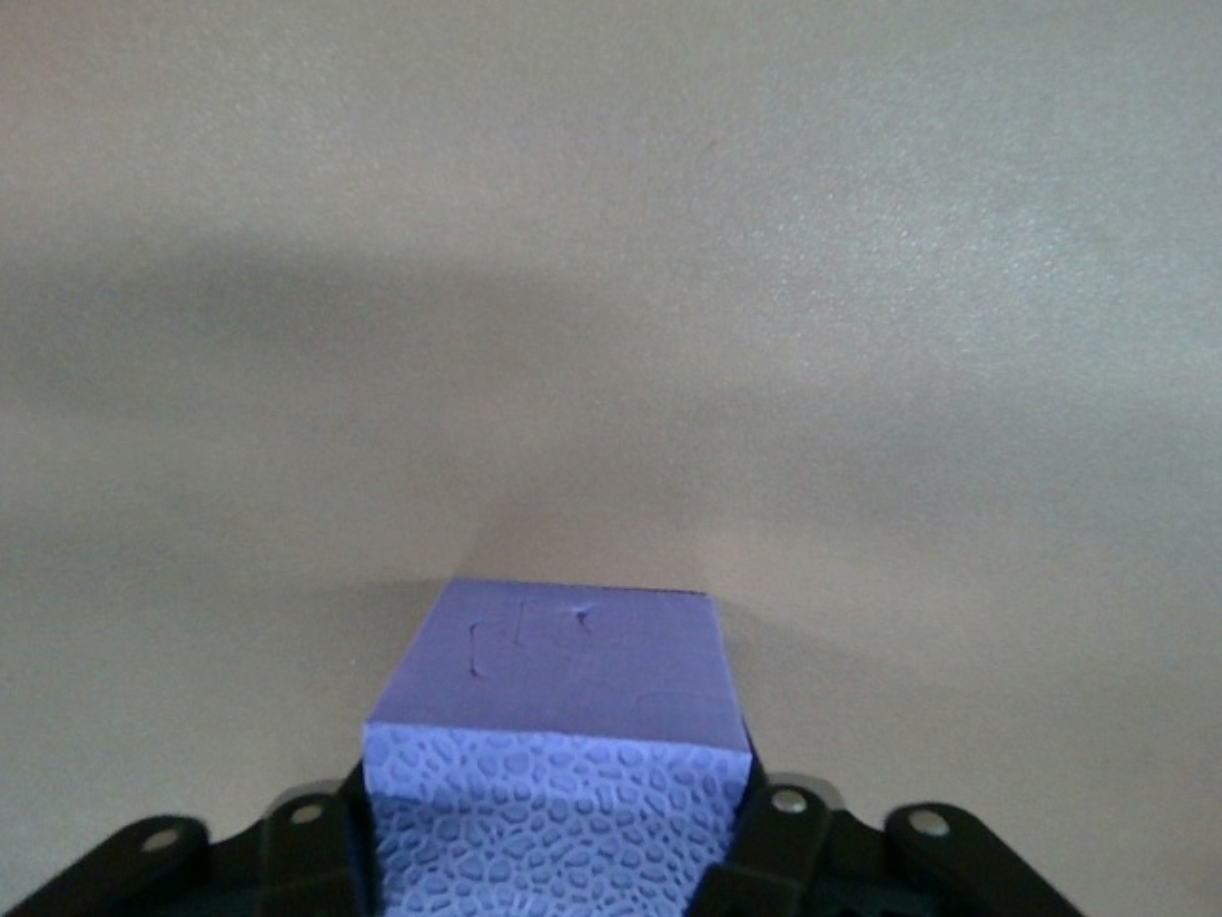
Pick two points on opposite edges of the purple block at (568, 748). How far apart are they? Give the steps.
True size ≈ 6.1 cm
Endpoints: (365, 748), (749, 748)
Size in the image = 749 - 365 = 384 px
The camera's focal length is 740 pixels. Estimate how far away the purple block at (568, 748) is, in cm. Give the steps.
Depth = focal length * true size / size in the image = 740 * 6.1 / 384 = 11.8 cm
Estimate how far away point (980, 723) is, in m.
0.182
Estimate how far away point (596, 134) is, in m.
0.149
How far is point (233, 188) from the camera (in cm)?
15.0
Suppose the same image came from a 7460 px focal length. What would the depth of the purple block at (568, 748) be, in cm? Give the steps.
Depth = focal length * true size / size in the image = 7460 * 6.1 / 384 = 118.5 cm
